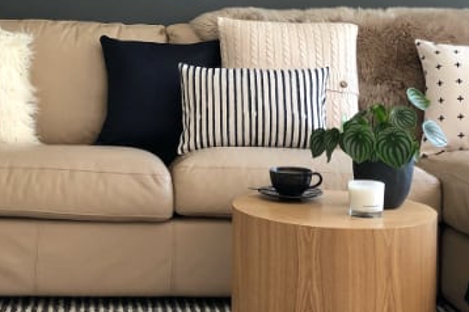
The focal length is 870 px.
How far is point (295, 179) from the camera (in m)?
2.143
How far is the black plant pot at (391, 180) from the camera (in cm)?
208.6
